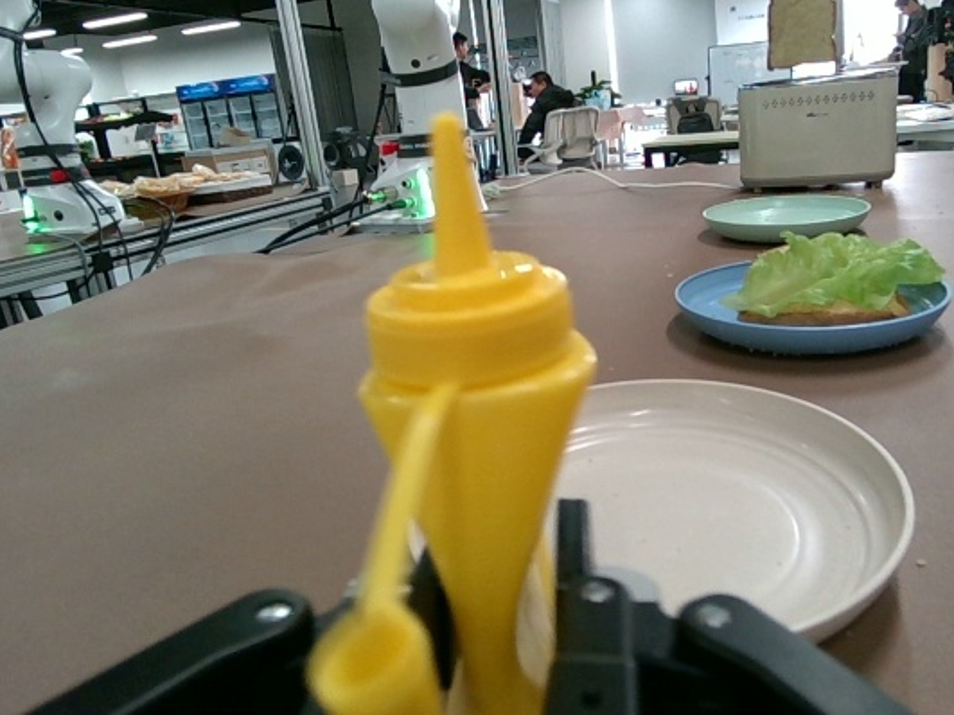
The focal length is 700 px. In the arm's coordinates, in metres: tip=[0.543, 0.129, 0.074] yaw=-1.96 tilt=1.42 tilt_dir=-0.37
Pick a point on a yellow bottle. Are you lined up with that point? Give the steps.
Yellow bottle: at (475, 320)
Going straight down, the gripper lands: below the picture
Gap right in the picture ≈ 0.004 m
Gap up in the picture ≈ -0.038 m (measured parallel to the ground, though from here the point appears above the landing spot)
Picture right, in the arm's axes = (cos(yaw), sin(yaw)) = (cos(-1.96), sin(-1.96)) = (-0.379, -0.925)
Picture up, in the arm's axes = (-sin(yaw), cos(yaw)) = (0.925, -0.379)
Move = gap right × picture right + gap up × picture up = 0.004 × (-0.379, -0.925) + (-0.038) × (0.925, -0.379) = (-0.037, 0.011) m
New position = tip + move = (0.543, 0.129) + (-0.037, 0.011) = (0.506, 0.140) m
Distance to move = √((-0.037)² + 0.011²) = 0.039 m
Lined up (within 0.02 m)? 0.039 ≥ 0.02, so no
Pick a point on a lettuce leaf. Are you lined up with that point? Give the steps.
Lettuce leaf: at (834, 266)
Going straight down, the gripper lands: below the picture
Gap right in the picture ≈ 0.219 m
Gap up in the picture ≈ 0.378 m
Picture right, in the arm's axes = (cos(yaw), sin(yaw)) = (cos(-1.96), sin(-1.96)) = (-0.379, -0.925)
Picture up, in the arm's axes = (-sin(yaw), cos(yaw)) = (0.925, -0.379)
Move = gap right × picture right + gap up × picture up = 0.219 × (-0.379, -0.925) + 0.378 × (0.925, -0.379) = (0.267, -0.346) m
New position = tip + move = (0.543, 0.129) + (0.267, -0.346) = (0.810, -0.217) m
Distance to move = √(0.267² + (-0.346)²) = 0.437 m
Lined up (within 0.02 m)? 0.437 ≥ 0.02, so no
